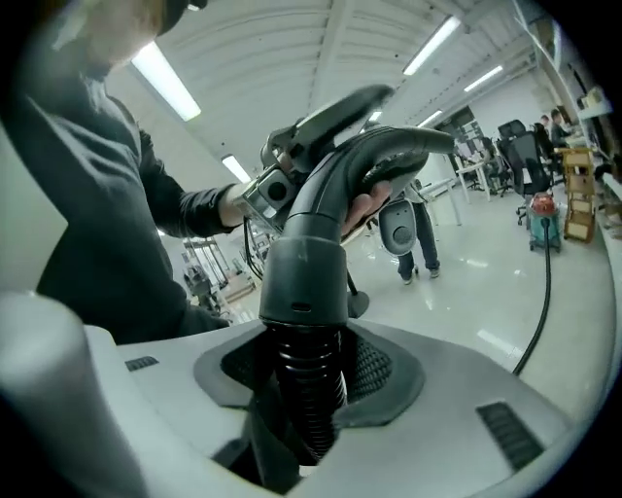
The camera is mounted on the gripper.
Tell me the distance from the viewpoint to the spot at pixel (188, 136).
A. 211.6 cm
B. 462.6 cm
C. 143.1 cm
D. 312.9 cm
C
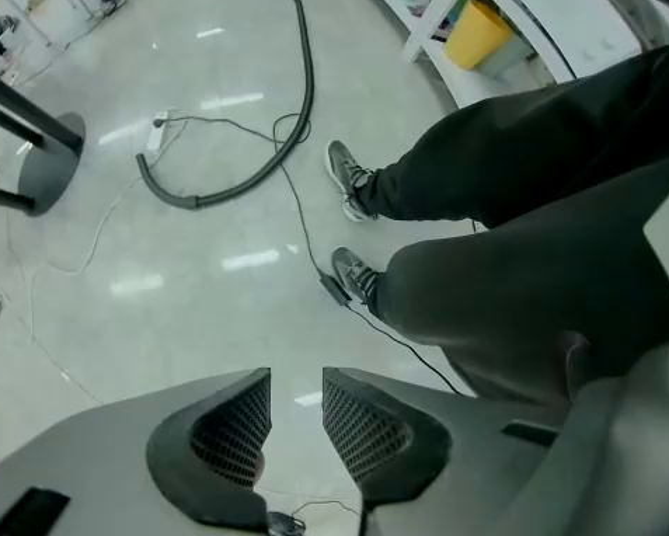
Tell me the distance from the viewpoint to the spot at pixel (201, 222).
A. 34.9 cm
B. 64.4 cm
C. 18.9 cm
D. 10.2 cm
B
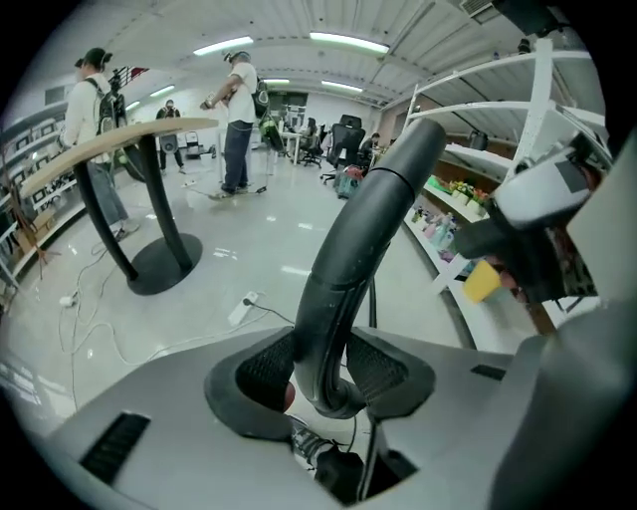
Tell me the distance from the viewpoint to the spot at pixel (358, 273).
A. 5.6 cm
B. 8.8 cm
B
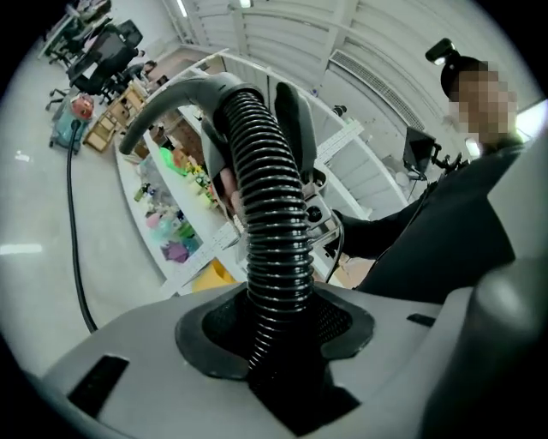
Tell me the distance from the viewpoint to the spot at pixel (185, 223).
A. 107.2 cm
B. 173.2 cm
A
